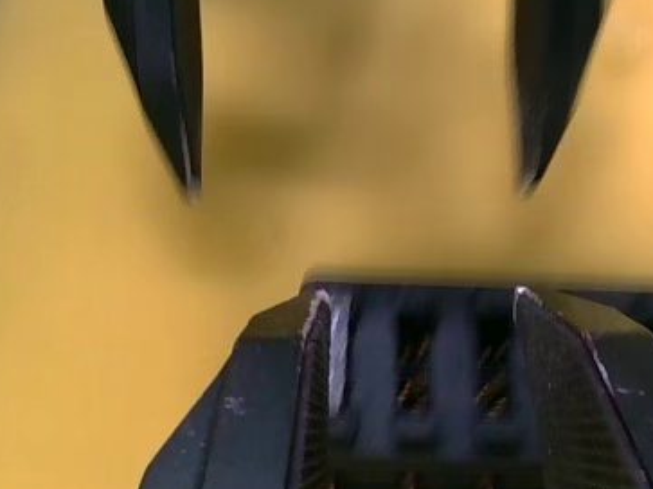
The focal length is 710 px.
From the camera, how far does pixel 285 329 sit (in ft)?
0.25

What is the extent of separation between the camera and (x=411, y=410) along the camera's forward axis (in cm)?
12.9

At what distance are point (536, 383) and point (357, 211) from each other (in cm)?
9.0

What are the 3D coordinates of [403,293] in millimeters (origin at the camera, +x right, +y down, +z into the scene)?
(16, 10, 141)

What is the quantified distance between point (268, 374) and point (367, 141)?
4.85 inches

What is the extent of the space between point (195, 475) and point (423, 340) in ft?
0.27

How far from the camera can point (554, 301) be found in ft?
0.30

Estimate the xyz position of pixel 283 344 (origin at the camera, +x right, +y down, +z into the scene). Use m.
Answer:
(-0.004, 0.011, 0.074)

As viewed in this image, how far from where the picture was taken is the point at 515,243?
17.2cm

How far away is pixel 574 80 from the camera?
0.465ft

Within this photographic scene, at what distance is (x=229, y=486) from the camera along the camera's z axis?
0.201ft

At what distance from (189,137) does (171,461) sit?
3.76 inches

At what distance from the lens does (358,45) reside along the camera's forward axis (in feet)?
0.65

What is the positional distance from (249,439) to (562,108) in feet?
0.35

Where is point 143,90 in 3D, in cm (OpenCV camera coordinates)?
(-3.7, -3.1, 14.4)

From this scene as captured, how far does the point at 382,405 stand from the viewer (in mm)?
128

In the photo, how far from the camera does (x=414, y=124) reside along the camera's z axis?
0.19 m
